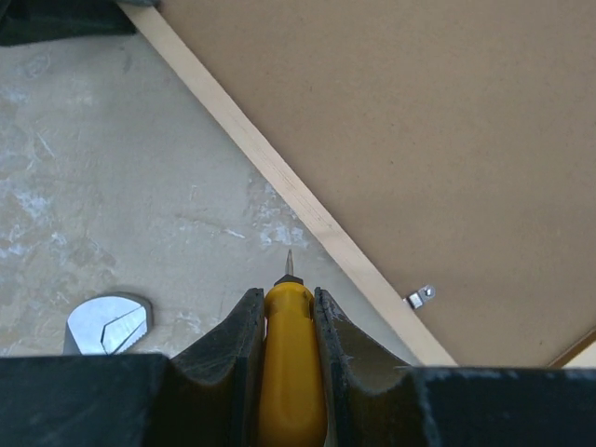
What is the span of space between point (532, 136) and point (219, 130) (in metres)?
0.183

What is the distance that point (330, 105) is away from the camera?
0.237 m

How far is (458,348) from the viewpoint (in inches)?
9.33

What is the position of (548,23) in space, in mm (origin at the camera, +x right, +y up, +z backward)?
(143, 114, -230)

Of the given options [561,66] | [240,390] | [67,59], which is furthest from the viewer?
[67,59]

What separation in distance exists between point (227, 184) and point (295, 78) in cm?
7.5

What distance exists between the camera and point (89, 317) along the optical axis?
0.238 metres

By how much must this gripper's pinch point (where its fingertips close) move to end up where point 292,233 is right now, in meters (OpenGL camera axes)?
(-0.001, 0.022, -0.098)

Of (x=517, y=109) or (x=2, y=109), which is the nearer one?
(x=517, y=109)

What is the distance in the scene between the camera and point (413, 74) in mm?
234

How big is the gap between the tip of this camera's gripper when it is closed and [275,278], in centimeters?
9.9

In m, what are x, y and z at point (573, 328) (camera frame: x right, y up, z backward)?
(0.159, -0.061, -0.231)

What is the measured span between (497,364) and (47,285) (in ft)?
0.922

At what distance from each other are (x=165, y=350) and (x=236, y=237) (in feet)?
0.273

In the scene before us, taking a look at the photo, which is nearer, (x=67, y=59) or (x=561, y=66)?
(x=561, y=66)

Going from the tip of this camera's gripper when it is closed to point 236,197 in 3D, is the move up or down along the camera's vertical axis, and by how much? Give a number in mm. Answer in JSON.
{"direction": "up", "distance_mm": 44}

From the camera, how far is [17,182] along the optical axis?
0.257 meters

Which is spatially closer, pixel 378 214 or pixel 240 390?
pixel 240 390

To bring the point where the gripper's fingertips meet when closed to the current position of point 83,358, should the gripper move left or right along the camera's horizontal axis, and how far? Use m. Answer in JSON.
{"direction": "left", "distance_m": 0.016}

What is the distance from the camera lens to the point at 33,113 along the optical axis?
25.7 cm

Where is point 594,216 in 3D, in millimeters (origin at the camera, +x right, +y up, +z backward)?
(168, 4, -227)

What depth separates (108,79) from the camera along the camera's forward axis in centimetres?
25.5

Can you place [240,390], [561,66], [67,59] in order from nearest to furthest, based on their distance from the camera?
1. [240,390]
2. [561,66]
3. [67,59]

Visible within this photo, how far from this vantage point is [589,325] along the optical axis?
9.07 inches

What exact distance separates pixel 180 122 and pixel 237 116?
0.128 feet

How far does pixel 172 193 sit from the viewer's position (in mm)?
251

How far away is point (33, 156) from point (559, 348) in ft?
1.126
